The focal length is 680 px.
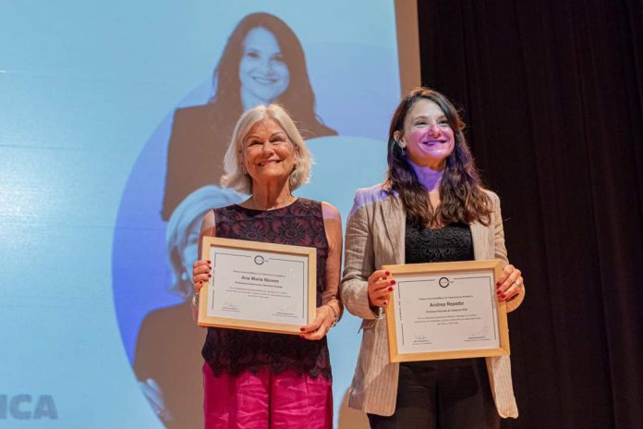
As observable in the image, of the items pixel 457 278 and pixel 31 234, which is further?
pixel 31 234

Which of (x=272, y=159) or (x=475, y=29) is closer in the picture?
(x=272, y=159)

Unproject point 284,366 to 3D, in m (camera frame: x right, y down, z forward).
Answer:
(-0.12, 0.47, 2.13)

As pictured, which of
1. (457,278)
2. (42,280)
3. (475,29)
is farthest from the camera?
(475,29)

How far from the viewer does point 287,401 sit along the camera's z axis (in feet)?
6.88

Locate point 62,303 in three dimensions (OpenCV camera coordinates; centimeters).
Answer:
(-117, 40, 310)

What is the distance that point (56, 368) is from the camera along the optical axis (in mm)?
3045

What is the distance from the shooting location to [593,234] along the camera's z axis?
3.83 meters

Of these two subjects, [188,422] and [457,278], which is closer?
[457,278]

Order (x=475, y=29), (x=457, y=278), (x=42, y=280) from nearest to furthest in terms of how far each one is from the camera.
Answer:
(x=457, y=278), (x=42, y=280), (x=475, y=29)

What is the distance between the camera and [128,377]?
3.11 metres

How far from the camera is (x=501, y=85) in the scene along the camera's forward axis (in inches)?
155

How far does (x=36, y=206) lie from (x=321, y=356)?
1731mm

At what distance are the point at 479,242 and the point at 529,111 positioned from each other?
210 cm

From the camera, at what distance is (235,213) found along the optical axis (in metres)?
2.32

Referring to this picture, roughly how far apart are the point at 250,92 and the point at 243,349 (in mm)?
1653

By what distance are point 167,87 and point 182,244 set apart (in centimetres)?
78

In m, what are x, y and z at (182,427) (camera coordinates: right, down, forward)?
(-0.64, 0.97, 3.13)

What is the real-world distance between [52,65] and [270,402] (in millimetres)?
2077

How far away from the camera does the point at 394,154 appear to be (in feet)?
7.42

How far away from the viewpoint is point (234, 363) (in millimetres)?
2127

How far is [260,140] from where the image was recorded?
2330mm

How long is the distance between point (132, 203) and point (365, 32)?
150 centimetres
